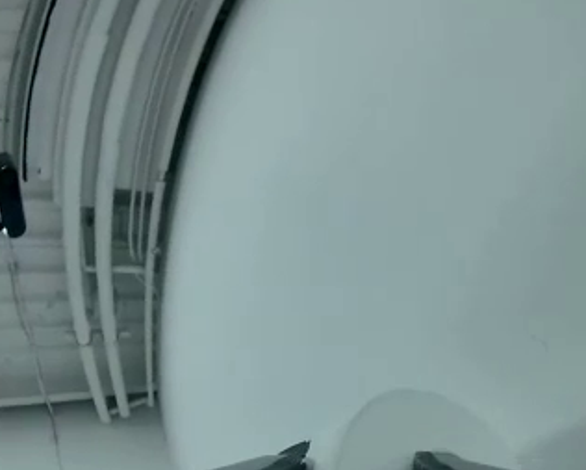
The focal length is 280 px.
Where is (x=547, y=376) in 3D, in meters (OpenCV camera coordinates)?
(0.137, 0.070, 0.098)

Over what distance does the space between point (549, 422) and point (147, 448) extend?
2.686 meters

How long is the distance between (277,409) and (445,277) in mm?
305

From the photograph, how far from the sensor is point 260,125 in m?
0.538

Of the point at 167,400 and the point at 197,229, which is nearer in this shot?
the point at 197,229

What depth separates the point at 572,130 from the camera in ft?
0.383

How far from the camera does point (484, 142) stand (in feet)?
0.545

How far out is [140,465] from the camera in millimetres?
1649

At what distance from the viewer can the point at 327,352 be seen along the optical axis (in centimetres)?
26.7

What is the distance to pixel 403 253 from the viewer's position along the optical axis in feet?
0.682

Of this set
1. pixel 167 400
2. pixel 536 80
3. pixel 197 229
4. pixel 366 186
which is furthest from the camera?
pixel 167 400

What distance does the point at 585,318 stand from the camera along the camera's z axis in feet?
0.299

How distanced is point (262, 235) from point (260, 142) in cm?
18.1

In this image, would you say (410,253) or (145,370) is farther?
(145,370)

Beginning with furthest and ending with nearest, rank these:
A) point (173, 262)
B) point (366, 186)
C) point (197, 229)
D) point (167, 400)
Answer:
point (167, 400), point (173, 262), point (197, 229), point (366, 186)

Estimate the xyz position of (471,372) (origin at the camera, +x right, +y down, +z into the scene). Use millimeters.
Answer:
(112, 83, 138)

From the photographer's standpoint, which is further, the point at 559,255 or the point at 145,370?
the point at 145,370

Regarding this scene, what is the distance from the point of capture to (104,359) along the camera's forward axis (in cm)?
186.4

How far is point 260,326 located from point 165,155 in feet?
4.111

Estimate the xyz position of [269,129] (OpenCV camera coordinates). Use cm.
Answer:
(-4.2, -17.9, 49.4)

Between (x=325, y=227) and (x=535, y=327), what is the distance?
222 mm

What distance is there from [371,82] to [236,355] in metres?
0.470

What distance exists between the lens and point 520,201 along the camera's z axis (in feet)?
0.453
